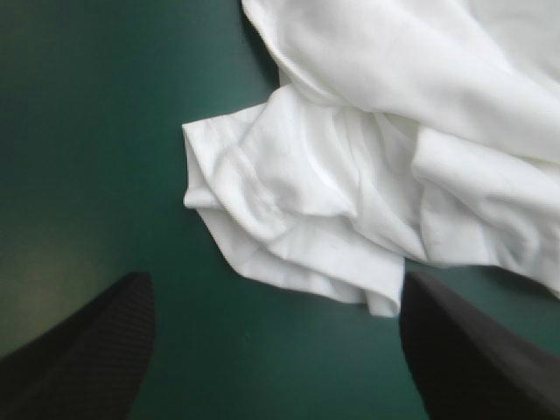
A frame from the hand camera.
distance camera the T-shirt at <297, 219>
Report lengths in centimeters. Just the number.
23.9

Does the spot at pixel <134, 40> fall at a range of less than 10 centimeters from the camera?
no

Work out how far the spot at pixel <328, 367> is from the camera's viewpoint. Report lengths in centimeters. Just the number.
24.3

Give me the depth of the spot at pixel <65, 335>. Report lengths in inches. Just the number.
3.3

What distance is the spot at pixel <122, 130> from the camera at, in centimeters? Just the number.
25.1

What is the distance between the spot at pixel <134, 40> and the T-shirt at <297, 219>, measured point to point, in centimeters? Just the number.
14.4

